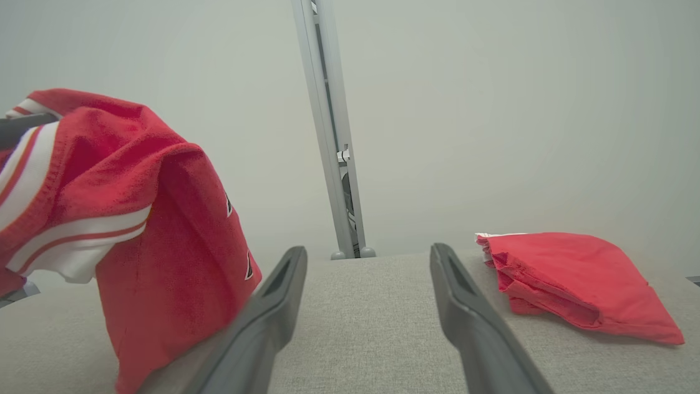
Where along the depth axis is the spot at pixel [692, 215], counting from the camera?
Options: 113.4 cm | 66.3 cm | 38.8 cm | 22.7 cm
66.3 cm

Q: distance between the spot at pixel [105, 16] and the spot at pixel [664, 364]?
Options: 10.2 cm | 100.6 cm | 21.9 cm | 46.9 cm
100.6 cm

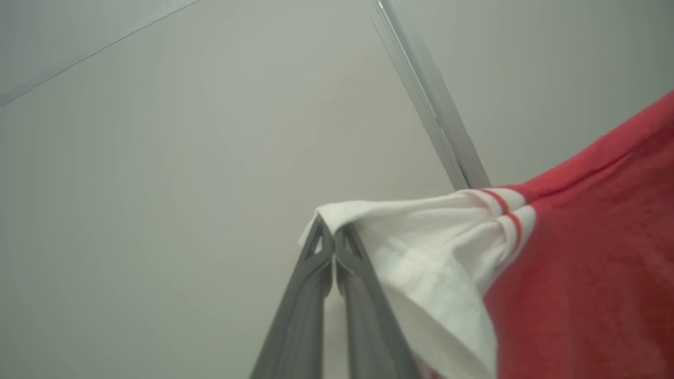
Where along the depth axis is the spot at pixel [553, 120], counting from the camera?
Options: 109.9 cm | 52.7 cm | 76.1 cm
52.7 cm

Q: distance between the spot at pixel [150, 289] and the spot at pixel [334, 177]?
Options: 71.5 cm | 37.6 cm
37.6 cm

